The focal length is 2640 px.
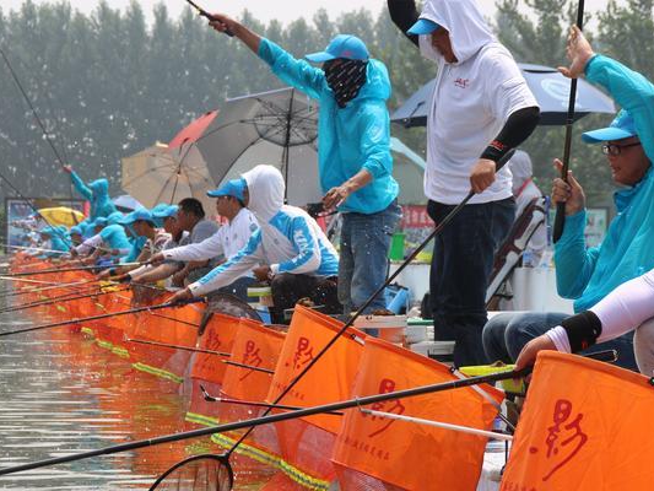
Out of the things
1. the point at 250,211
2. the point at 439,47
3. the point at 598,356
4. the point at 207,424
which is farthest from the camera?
the point at 250,211

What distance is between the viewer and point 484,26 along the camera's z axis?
11.2 m

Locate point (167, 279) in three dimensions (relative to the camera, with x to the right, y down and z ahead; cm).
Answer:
(-149, 31, 2461)

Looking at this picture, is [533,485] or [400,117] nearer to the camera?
[533,485]

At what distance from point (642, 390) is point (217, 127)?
2499 cm

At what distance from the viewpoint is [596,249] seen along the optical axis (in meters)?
10.4

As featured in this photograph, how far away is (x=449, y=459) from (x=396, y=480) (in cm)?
23

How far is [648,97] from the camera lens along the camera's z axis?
895cm

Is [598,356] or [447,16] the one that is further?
[447,16]

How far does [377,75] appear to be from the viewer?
14760 mm

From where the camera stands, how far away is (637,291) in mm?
7444

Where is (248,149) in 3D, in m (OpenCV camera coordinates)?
(-0.90, -1.10, 30.24)

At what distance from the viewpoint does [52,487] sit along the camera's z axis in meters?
10.1

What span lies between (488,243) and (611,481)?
5245 millimetres

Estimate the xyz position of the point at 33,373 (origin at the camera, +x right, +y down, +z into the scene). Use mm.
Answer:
(-2209, 966, 19862)

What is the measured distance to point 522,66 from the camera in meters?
24.7

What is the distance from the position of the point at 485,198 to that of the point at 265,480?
1619 mm

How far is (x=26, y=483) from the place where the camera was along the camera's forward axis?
408 inches

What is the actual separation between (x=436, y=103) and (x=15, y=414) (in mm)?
4136

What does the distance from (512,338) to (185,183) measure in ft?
111

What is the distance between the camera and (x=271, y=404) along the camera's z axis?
31.0 ft

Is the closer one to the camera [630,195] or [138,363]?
[630,195]

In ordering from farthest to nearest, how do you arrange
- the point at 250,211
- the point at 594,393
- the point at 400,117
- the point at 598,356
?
1. the point at 400,117
2. the point at 250,211
3. the point at 598,356
4. the point at 594,393
